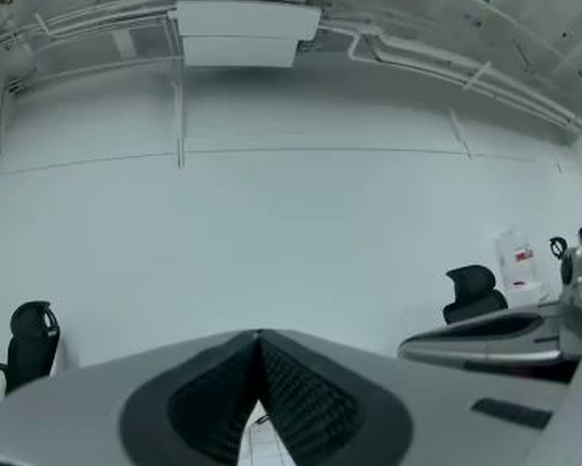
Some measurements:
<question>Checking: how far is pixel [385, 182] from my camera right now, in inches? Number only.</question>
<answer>67.7</answer>
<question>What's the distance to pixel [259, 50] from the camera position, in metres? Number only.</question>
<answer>1.474</answer>
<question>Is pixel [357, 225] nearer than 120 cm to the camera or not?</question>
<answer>Nope</answer>
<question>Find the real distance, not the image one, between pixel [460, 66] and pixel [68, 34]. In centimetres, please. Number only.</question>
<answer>337.0</answer>
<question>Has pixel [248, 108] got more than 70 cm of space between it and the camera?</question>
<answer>Yep</answer>
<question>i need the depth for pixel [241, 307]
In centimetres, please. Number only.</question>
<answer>127.4</answer>
